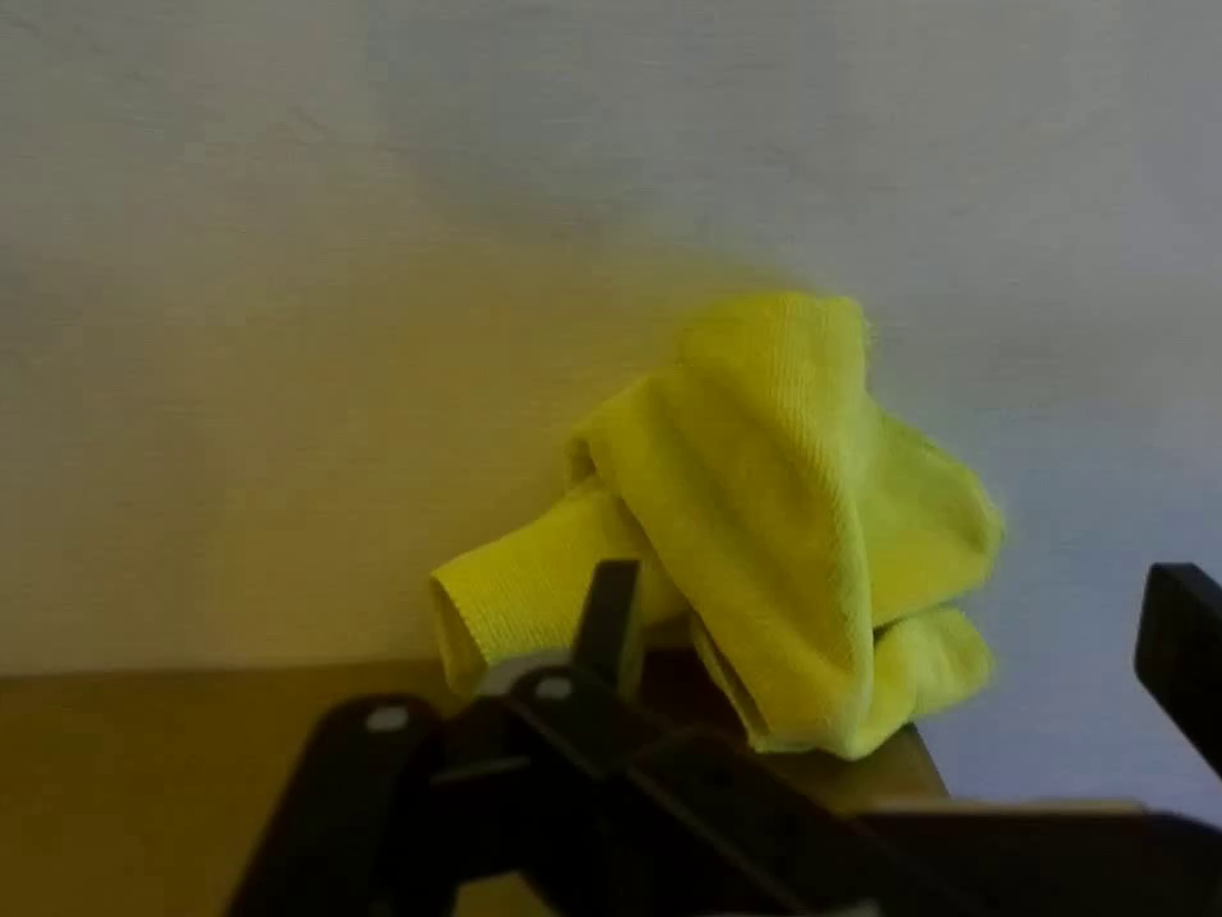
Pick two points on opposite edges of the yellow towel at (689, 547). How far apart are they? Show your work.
Actual span ≈ 12.9 cm
Edges: (597, 411), (826, 750)
Apparent span = √((826 − 597)² + (750 − 411)²) = 409 px
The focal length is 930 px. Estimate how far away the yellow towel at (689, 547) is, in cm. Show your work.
Distance from the camera = focal length × actual span ÷ apparent span = 930 × 12.9 ÷ 409 = 29.3 cm
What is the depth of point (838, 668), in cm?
28.0
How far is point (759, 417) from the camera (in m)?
0.270
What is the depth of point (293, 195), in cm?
30.0
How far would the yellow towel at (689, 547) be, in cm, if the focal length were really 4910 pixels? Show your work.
Distance from the camera = focal length × actual span ÷ apparent span = 4910 × 12.9 ÷ 409 = 154.9 cm
